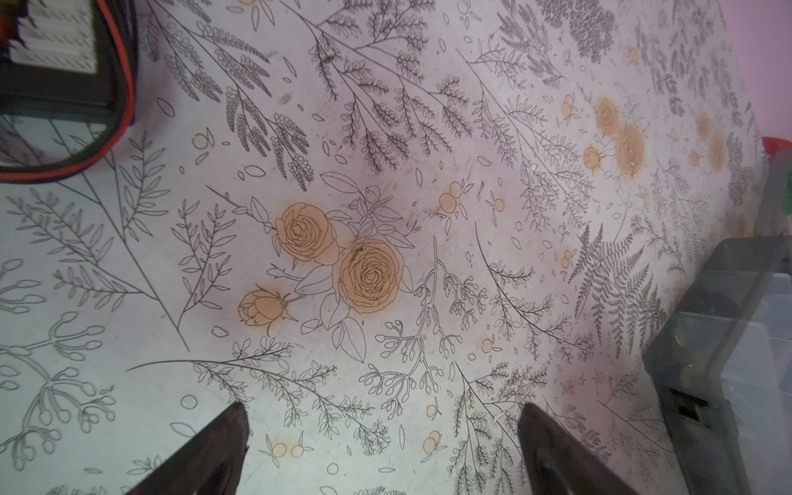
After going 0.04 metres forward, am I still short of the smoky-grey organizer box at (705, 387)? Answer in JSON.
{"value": true}
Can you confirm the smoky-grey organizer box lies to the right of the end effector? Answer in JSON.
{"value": true}
